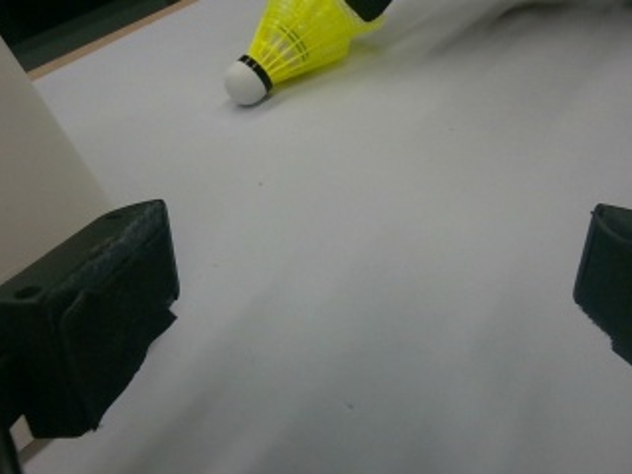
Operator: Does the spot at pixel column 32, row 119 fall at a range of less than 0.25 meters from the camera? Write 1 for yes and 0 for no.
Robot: 1
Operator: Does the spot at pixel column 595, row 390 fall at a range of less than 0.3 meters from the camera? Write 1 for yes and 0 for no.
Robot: 1
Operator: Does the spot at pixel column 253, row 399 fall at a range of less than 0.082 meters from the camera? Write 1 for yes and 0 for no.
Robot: 0
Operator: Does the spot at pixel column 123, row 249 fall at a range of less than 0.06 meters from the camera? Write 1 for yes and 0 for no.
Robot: 0
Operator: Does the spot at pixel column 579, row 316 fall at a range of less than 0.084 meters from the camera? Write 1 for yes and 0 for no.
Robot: 0
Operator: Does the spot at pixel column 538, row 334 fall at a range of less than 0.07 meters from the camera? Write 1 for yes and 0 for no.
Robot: 0
